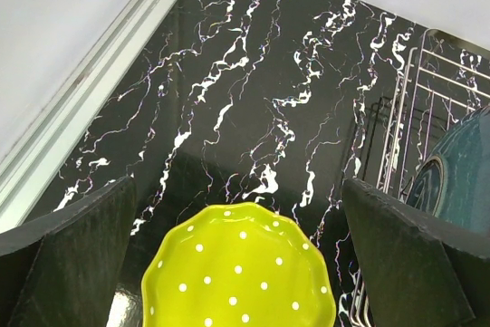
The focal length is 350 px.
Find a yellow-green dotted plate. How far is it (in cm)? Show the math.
Position in the image: (236, 284)
Opposite edges: (142, 279), (328, 279)
Apparent size = 328 - 142 = 186 px
Physical size ~ 19.2 cm
Distance = focal length * physical size / apparent size = 350 * 19.2 / 186 = 36.1 cm
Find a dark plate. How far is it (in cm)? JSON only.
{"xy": [472, 167], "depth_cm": 29.5}
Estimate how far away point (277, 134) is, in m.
0.49
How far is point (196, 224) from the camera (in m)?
0.38
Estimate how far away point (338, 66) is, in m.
0.56
